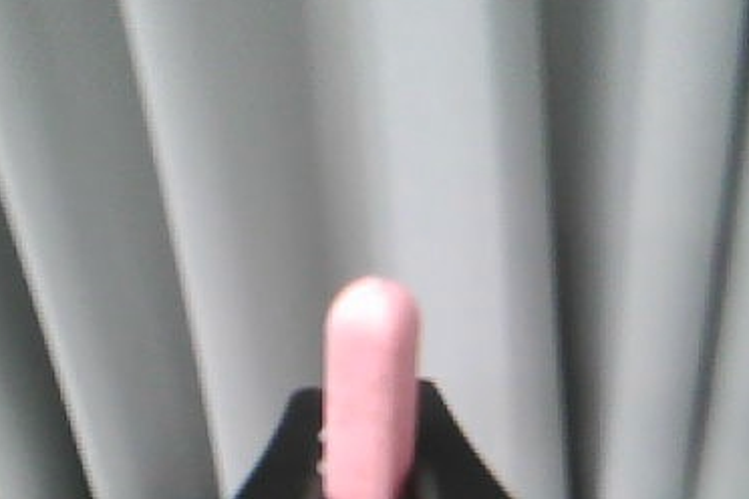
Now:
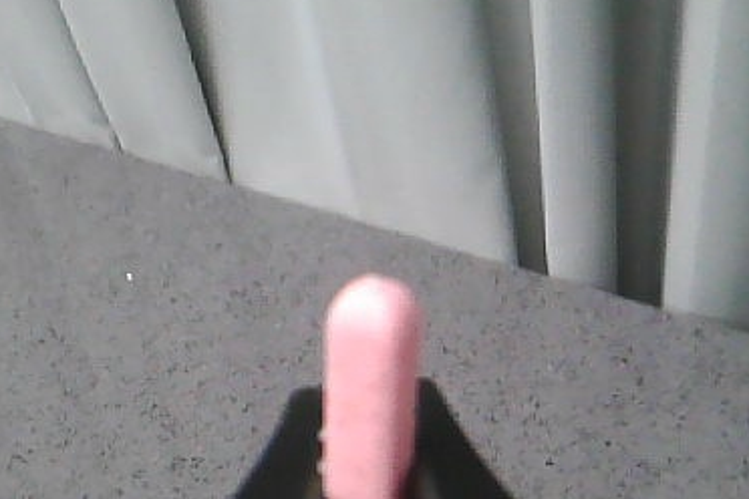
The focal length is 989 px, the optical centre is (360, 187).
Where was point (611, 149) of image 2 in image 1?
[13, 386]
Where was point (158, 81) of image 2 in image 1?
out of view
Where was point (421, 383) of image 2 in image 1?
on the gripper
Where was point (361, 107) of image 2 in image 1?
out of view
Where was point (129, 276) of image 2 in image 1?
out of view
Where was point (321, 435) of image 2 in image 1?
on the gripper
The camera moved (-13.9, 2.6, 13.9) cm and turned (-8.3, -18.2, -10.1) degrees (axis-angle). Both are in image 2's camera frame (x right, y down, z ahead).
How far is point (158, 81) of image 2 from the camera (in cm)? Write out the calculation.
In image 1: out of view, so can't triangulate
Depth ≈ 59.3 cm
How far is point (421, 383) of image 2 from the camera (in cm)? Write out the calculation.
In image 1: it moves with the camera, so can't triangulate
Depth ≈ 11.2 cm
